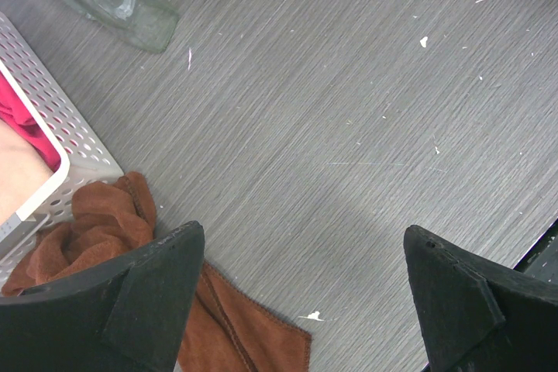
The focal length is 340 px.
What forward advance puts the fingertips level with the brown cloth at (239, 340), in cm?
0.6 cm ahead.
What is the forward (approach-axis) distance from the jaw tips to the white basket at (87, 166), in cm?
The white basket at (87, 166) is 12.4 cm ahead.
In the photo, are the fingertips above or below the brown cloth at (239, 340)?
The fingertips appear above the brown cloth at (239, 340) in the photo.
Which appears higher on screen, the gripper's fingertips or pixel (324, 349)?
The gripper's fingertips are higher in the picture.
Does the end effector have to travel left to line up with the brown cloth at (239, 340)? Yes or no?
Yes
